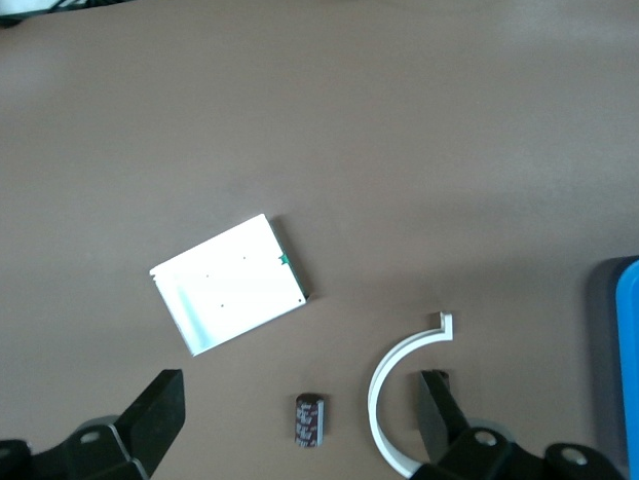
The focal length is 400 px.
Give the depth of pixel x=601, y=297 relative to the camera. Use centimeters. 40.8 centimeters
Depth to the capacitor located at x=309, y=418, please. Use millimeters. 408 millimeters
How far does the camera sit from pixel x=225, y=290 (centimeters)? 39.8 centimeters
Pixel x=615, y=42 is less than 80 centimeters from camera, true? yes
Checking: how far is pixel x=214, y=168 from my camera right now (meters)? 0.431 meters
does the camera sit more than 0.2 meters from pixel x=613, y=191 yes
